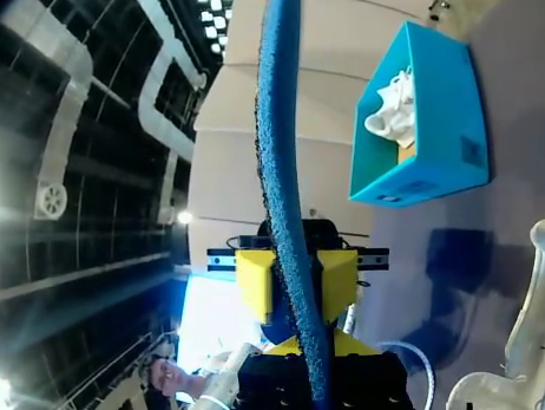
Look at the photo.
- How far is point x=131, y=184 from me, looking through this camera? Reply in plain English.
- Maybe 14.7 feet.
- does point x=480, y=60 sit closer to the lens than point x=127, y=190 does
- yes
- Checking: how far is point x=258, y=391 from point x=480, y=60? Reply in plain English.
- 1.8 feet
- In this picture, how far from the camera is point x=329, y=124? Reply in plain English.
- The depth is 5.9 feet.
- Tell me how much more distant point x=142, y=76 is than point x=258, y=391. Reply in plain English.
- Around 12.6 feet, I think.
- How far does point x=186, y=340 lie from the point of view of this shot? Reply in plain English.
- The depth is 5.3 feet.
